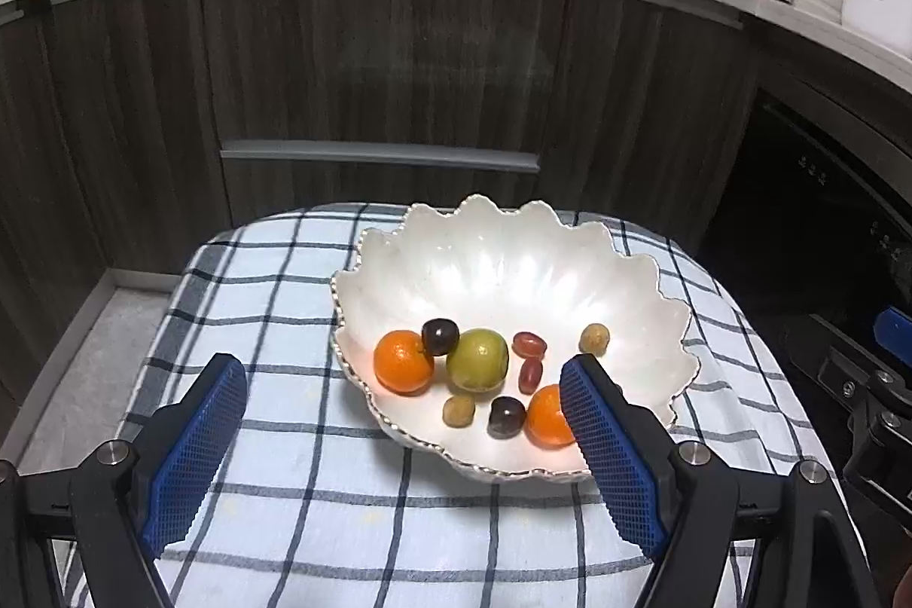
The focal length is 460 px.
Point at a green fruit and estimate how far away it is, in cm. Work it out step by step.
Position in the image: (477, 367)
Endpoints: (446, 360), (508, 360)
Span in the image = 508 - 446 = 62 px
Physical span ≈ 4.4 cm
Distance = focal length · physical span / span in the image = 460 · 4.4 / 62 = 32.6 cm
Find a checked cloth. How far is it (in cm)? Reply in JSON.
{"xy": [339, 564], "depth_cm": 22.7}
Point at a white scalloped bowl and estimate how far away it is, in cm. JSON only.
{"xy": [477, 264], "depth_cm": 43.8}
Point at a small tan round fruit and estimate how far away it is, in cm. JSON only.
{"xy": [594, 340], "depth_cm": 35.2}
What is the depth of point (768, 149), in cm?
61.9
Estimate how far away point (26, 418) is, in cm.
64.8
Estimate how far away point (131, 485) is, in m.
0.063
